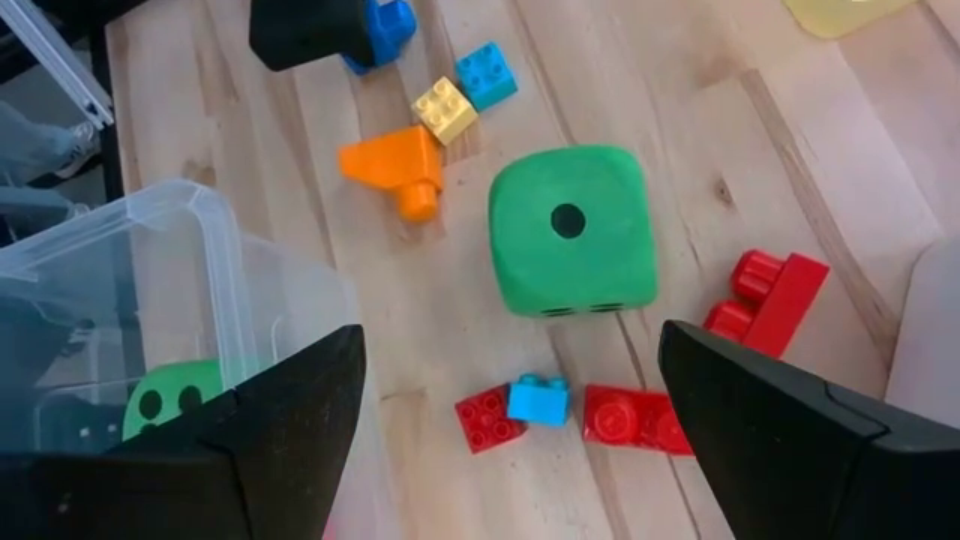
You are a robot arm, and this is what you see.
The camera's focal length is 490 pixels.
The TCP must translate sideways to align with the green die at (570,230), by 3 cm to the right.
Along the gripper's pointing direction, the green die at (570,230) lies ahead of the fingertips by 13 cm.
